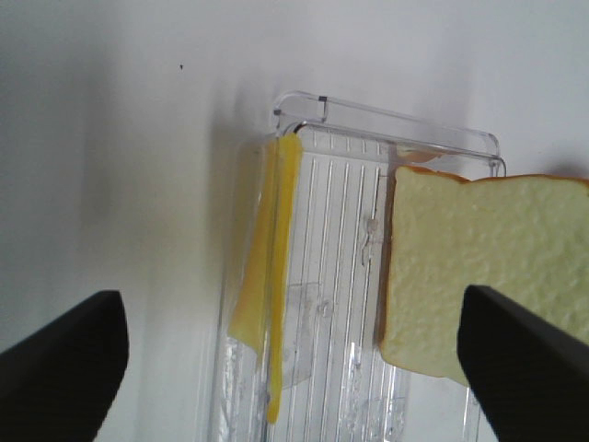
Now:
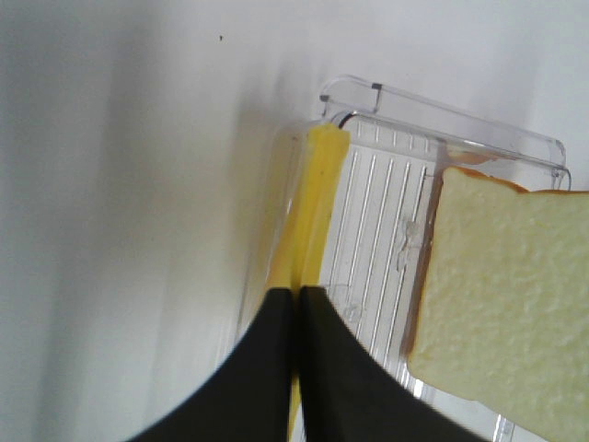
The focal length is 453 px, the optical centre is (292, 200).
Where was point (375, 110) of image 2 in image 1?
[324, 120]
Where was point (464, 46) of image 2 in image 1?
[402, 57]
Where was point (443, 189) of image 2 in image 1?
[396, 186]
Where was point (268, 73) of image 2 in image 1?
[226, 94]
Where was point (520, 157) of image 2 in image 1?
[459, 151]
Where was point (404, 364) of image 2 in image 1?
[378, 352]
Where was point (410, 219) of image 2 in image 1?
[370, 217]
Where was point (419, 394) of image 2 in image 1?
[394, 379]
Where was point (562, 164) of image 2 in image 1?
[497, 154]
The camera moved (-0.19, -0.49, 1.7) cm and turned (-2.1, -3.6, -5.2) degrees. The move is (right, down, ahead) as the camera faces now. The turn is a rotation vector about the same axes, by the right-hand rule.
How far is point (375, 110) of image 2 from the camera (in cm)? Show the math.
Match in image 1: (324, 120)
Lens distortion: small
Without the rotation = (324, 120) rotated by (2.1, 3.6, 5.2) degrees = (361, 107)
Shift in x = 361 - 375 = -14 px
Pixels from centre = 361 - 292 = 69 px
Depth = (focal length * move right - pixels from centre * move ahead) / shift = (453 * (-0.19) - 69 * 1.7) / (-14) = (-86.07 - 117.3) / (-14) = -203.37 / (-14) = 14.5 cm
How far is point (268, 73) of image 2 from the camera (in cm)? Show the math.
Match in image 1: (226, 94)
Lens distortion: small
Without the rotation = (226, 94) rotated by (2.1, 3.6, 5.2) degrees = (265, 73)
Shift in x = 265 - 268 = -3 px, too small to triangulate
Depth by eye ~ 18.1 cm
